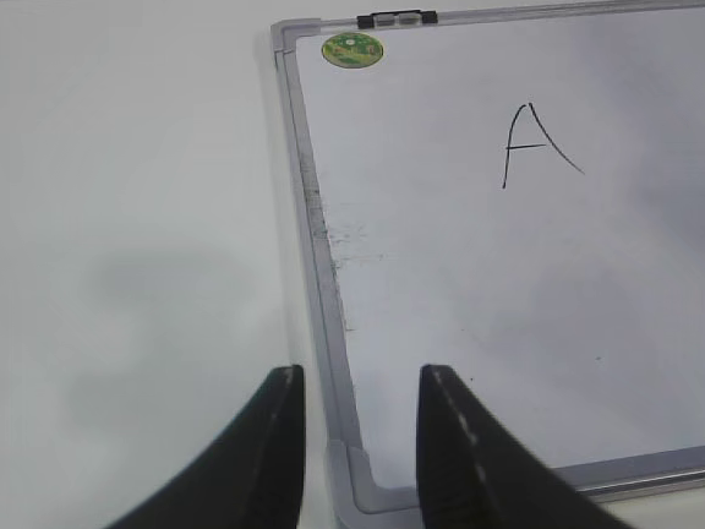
How far away from the viewer does the point at x=72, y=469 sit? Measure in inches.
Answer: 12.4 inches.
Need to know if the point at x=113, y=436 is further from the camera than the point at x=515, y=61. Return a boolean.
Answer: False
How far does the point at x=413, y=43 sit from the point at x=474, y=56? Measure in inches.
Answer: 2.2 inches.
is the point at x=537, y=212 closer than 7 inches to the camera
Return a boolean.
Answer: False
